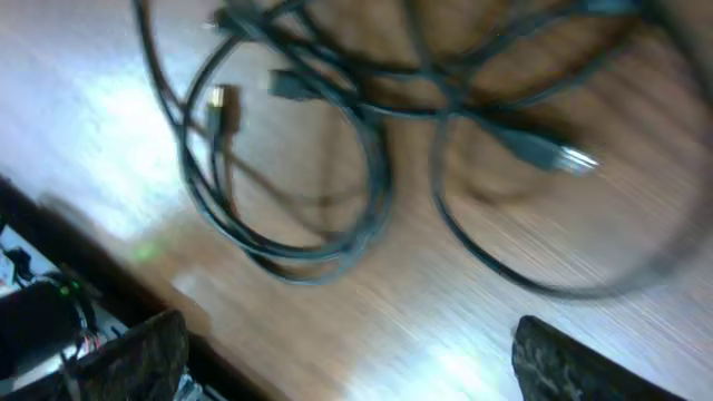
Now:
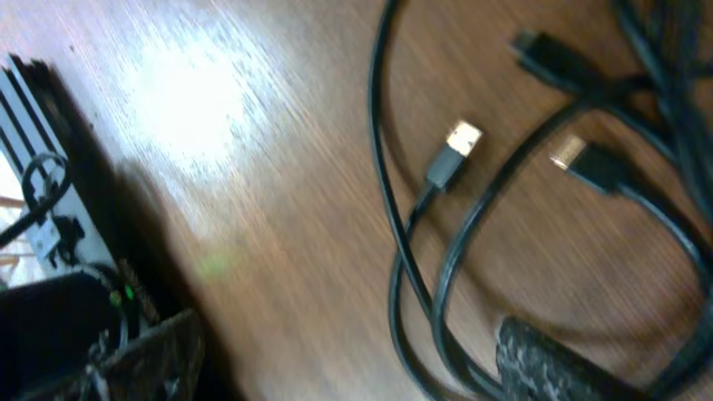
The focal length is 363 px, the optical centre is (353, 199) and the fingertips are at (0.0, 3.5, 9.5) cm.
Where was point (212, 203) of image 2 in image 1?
[116, 207]
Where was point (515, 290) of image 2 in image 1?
[290, 184]
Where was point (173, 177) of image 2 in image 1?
[78, 195]
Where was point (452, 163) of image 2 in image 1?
[216, 113]
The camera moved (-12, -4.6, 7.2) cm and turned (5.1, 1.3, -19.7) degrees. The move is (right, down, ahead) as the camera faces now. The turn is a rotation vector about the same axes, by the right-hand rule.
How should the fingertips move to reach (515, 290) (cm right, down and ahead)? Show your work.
Same point in image 1: (290, 184)
Lens distortion: small
Without the rotation = (290, 184) rotated by (-5.1, -1.3, 19.7) degrees = (285, 194)
Parallax in x = 285 - 515 = -230 px
Pixels from centre = 285 - 353 = -68 px
Depth = (focal length × move right - pixels from centre × move ahead) / parallax = (363 × (-12) - (-68) × 7.2) / (-230) = (-4356 - (-489.6)) / (-230) = -3866.4 / (-230) = 16.8 cm
Right of the camera = (x - centre x) × depth / focal length = (515 - 353) × 16.8 / 363 = 7.5 cm
Down from the camera = (y - centre y) × depth / focal length = (290 - 199) × 16.8 / 363 = 4.2 cm
Offset = (right, down, depth) - fingertips = (7.5, 4.2, 16.8) - (0.0, 3.5, 9.5) = (7.5, 0.7, 7.3) cm
Would the fingertips close on that exact spot? no
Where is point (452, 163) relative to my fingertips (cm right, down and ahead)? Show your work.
Same point in image 1: (216, 113)
Lens distortion: small
Without the rotation = (216, 113) rotated by (-5.1, -1.3, 19.7) degrees = (241, 104)
Parallax in x = 241 - 452 = -211 px
Pixels from centre = 241 - 353 = -112 px
Depth = (focal length × move right - pixels from centre × move ahead) / parallax = (363 × (-12) - (-112) × 7.2) / (-211) = (-4356 - (-806.4)) / (-211) = -3549.6 / (-211) = 16.8 cm
Right of the camera = (x - centre x) × depth / focal length = (452 - 353) × 16.8 / 363 = 4.6 cm
Down from the camera = (y - centre y) × depth / focal length = (163 - 199) × 16.8 / 363 = -1.7 cm
Offset = (right, down, depth) - fingertips = (4.6, -1.7, 16.8) - (0.0, 3.5, 9.5) = (4.6, -5.2, 7.3) cm
Would the fingertips close on that exact spot? no
